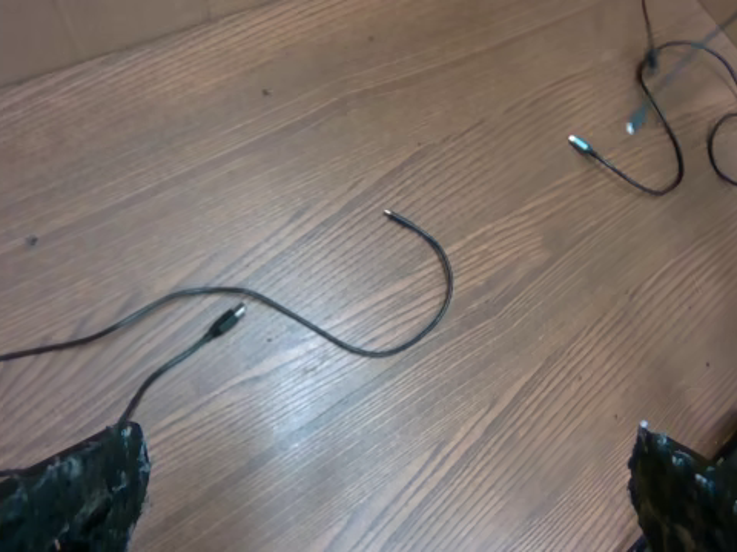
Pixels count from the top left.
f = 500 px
depth of the point at x=306, y=517
roughly 452 mm
How far is the point at x=306, y=517 located from the point at x=252, y=299?
roughly 210 mm
Is it more than 940 mm from the camera to the point at x=252, y=299? (Y/N)
N
The point at x=198, y=473 — depth?
roughly 447 mm
